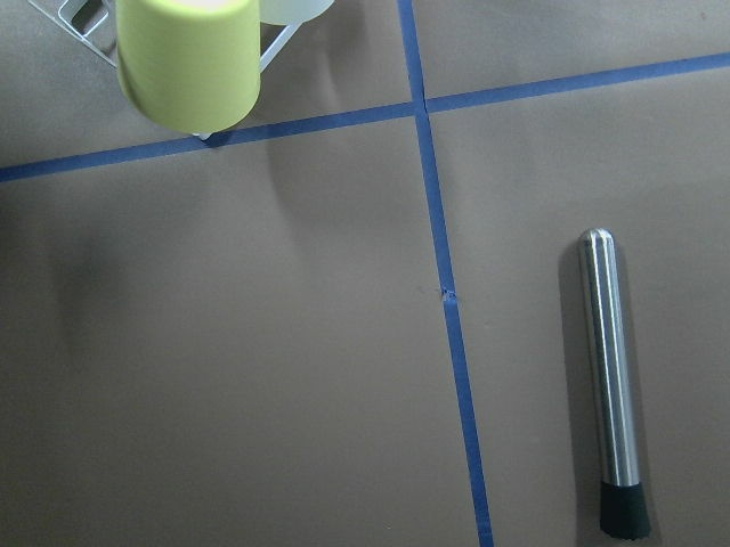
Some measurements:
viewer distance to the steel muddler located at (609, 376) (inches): 14.2
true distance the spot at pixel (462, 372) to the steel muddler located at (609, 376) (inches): 3.9
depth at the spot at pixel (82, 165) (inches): 14.9
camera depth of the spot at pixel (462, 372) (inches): 14.8
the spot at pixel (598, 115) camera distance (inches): 14.6
